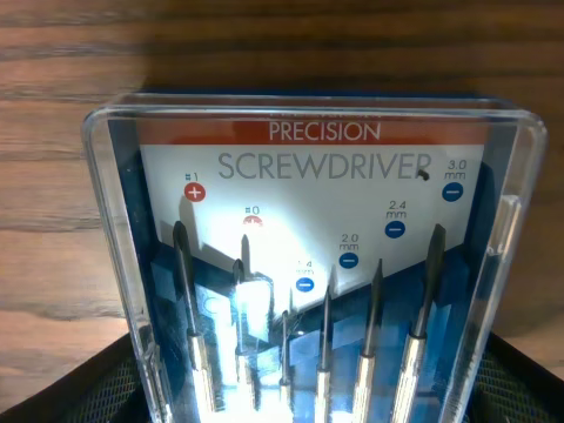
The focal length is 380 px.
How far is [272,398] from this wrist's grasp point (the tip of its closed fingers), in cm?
1.9

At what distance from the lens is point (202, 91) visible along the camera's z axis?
7.2cm

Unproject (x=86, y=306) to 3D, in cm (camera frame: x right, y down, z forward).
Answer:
(-4.9, 2.4, 9.8)

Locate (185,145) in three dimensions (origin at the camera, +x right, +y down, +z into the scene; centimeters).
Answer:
(-1.5, -1.0, 5.9)

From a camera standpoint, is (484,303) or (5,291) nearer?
(484,303)

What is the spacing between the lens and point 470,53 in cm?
6.5

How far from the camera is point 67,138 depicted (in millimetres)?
78

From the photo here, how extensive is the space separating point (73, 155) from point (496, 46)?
0.084m

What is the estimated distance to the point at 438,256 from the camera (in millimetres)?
64

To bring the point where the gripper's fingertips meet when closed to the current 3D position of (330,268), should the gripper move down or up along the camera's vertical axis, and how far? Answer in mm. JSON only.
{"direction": "up", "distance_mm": 25}

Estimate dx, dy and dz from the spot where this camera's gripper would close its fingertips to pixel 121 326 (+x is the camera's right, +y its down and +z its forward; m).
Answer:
(-0.046, -0.005, 0.006)

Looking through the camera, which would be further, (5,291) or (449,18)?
(5,291)

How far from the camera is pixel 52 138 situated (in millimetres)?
79

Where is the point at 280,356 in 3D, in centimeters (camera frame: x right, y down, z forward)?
(0.0, 2.8, 7.3)

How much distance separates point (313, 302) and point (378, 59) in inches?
1.78

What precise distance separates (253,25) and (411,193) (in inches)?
1.57

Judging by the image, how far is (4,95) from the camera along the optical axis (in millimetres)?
75

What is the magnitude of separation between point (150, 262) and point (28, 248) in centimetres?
4.4

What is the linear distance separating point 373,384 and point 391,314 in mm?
16

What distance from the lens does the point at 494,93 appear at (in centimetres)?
6.8

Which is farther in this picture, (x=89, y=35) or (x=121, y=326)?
(x=121, y=326)

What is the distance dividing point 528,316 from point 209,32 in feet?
0.313

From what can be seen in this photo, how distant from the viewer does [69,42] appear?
0.070m

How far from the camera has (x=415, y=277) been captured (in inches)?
2.59

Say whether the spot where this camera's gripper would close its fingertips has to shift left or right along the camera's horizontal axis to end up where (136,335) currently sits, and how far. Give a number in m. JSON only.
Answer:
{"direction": "left", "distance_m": 0.031}
